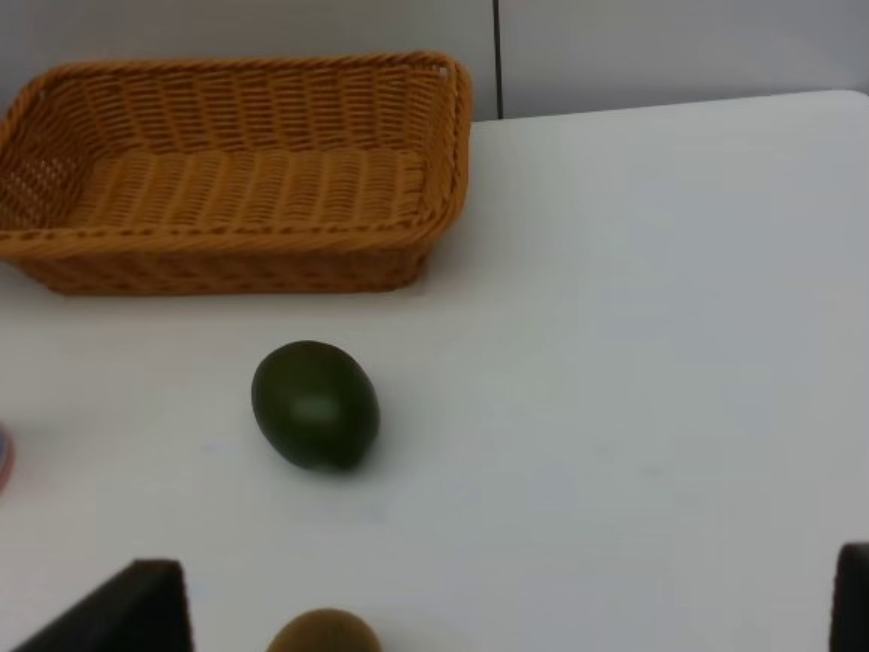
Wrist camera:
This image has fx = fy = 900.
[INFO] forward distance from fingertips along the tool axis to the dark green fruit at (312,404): 29.2 cm.
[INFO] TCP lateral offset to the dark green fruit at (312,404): Left 8.2 cm.
